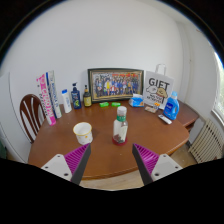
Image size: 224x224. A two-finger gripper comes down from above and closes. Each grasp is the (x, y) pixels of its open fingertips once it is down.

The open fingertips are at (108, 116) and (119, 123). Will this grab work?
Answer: No

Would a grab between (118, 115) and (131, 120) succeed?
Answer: No

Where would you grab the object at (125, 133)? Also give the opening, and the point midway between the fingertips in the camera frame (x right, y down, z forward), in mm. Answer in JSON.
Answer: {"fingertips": [[115, 112], [126, 118]], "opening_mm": 59, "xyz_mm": [34, 16, 358]}

